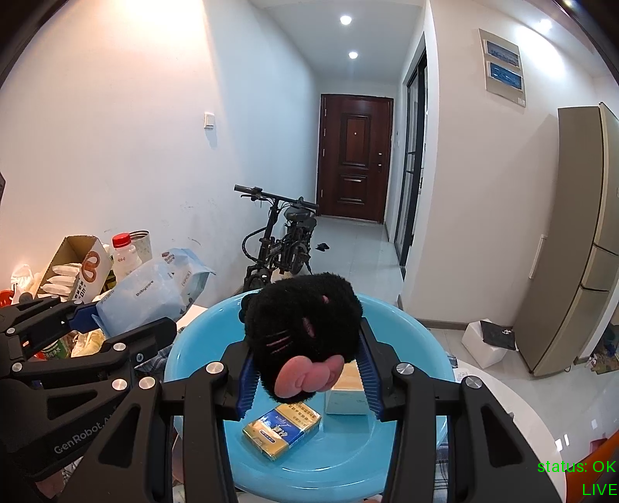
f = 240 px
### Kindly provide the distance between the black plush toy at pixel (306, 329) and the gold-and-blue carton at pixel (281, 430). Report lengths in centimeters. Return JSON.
{"result_cm": 22.0}

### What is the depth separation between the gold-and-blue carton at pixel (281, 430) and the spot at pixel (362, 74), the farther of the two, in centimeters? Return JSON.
{"result_cm": 246.4}

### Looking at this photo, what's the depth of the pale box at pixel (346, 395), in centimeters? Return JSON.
{"result_cm": 25.3}

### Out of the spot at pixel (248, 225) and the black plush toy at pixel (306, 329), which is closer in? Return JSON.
{"result": "black plush toy at pixel (306, 329)"}

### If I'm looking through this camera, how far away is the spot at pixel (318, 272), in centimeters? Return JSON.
{"result_cm": 225.2}

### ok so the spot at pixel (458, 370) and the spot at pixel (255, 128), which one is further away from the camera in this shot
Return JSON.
{"result": "spot at pixel (255, 128)"}

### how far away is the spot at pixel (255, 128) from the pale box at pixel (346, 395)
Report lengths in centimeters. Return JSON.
{"result_cm": 184.6}

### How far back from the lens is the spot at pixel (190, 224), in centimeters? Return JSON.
{"result_cm": 113.7}

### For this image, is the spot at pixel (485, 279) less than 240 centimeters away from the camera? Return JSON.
{"result": true}

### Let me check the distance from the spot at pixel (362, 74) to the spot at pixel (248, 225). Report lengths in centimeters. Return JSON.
{"result_cm": 296.3}

